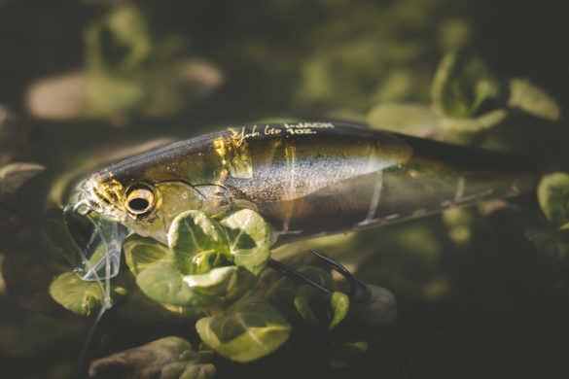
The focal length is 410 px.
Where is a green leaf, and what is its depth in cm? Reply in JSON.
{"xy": [245, 330], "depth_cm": 8.8}
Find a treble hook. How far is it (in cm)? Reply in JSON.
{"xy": [314, 284], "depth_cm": 10.0}
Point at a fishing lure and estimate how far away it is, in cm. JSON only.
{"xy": [298, 181], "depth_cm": 10.6}
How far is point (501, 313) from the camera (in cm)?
11.1
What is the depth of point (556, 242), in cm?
11.6
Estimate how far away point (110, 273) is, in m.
0.102
